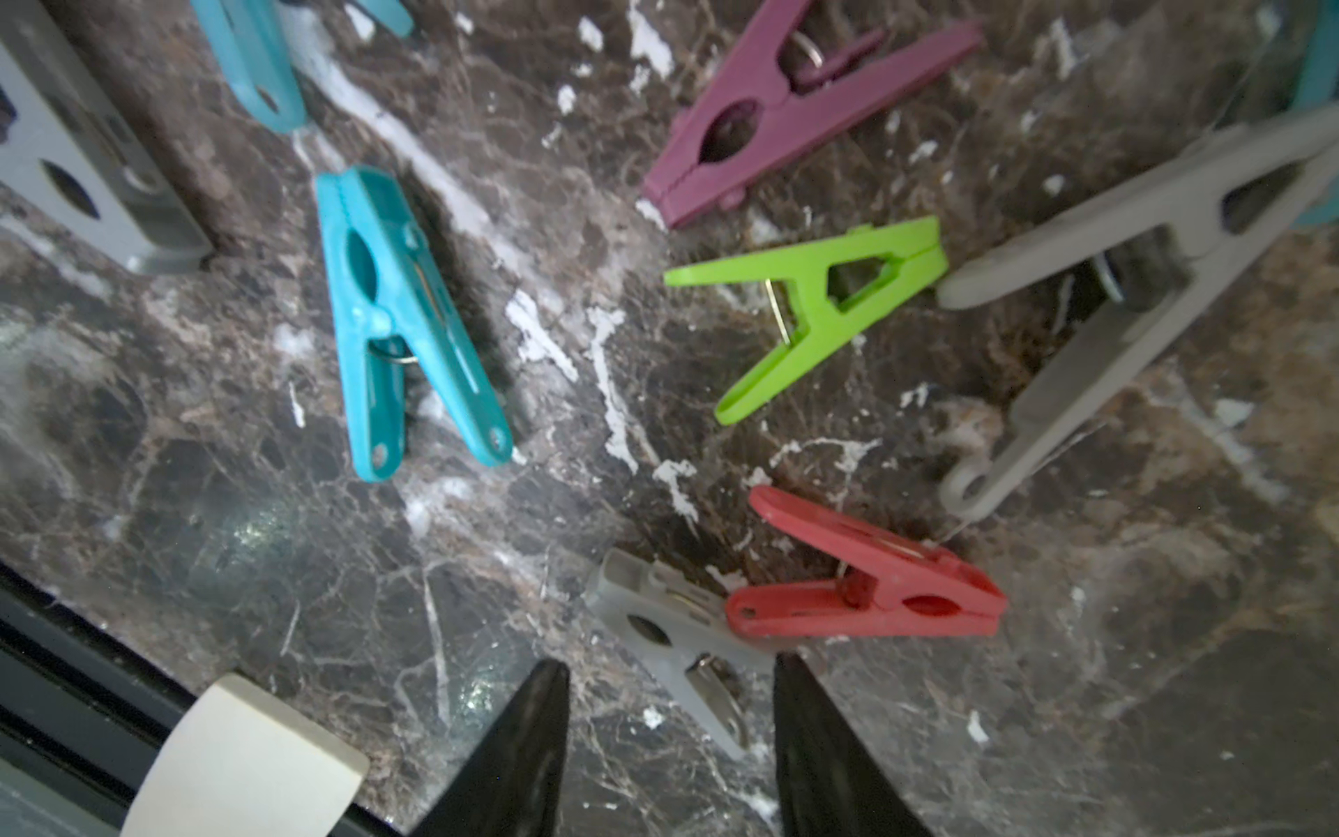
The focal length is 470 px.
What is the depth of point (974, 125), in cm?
8.3
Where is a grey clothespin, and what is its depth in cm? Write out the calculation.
Pixel: (1174, 234)
Opposite edges: (1057, 216), (1173, 339)
Size in the image = sqrt((1173 - 1057)^2 + (339 - 216)^2) = 169 px
True size ≈ 2.7 cm
Depth = focal length * true size / size in the image = 470 * 2.7 / 169 = 7.5 cm
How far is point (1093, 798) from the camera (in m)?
0.123
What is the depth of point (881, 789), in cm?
6.2
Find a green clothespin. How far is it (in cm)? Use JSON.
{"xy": [909, 248], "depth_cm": 8.1}
